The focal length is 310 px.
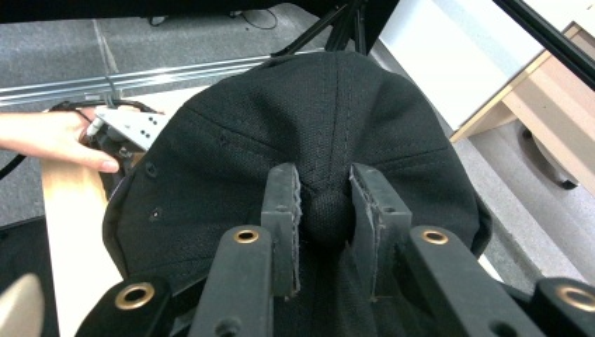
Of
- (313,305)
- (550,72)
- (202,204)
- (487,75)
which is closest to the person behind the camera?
(313,305)

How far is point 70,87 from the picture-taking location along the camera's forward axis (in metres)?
1.213

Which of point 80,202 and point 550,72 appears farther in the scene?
point 550,72

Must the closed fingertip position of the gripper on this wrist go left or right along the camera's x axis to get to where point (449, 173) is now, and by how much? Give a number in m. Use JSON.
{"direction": "right", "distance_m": 0.061}

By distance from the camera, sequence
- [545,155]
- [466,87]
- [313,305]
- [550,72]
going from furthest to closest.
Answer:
[545,155] → [466,87] → [550,72] → [313,305]

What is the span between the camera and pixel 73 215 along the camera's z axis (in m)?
0.406

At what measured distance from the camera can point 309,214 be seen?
10.5cm

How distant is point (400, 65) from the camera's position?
172.2cm

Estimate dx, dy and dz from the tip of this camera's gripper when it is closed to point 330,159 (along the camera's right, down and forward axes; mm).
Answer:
(4, -12, 3)

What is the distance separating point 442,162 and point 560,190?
6.603 ft

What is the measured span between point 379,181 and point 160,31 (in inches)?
67.53

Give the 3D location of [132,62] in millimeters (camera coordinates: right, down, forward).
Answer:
(-736, -480, 1361)

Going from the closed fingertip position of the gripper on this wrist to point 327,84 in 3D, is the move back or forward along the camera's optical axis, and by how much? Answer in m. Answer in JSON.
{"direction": "forward", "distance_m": 0.022}

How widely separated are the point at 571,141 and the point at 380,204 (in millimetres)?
1509

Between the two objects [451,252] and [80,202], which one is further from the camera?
[80,202]

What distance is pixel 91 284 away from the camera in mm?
371

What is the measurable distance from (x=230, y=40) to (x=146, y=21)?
416 mm

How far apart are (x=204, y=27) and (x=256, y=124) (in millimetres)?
1709

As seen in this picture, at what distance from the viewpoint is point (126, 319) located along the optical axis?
0.173 feet

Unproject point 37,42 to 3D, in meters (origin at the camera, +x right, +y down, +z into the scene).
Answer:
(-1.096, -0.535, 1.280)

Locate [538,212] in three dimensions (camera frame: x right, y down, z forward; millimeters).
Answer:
(1197, 215, 1494)

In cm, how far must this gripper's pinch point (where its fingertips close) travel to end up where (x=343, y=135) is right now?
2.5

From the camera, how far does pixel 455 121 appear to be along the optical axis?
1.534m

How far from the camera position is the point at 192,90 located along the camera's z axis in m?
0.564

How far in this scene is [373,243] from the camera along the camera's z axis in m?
0.079

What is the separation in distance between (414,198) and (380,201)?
6.5 cm

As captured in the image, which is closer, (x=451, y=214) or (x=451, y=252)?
(x=451, y=252)
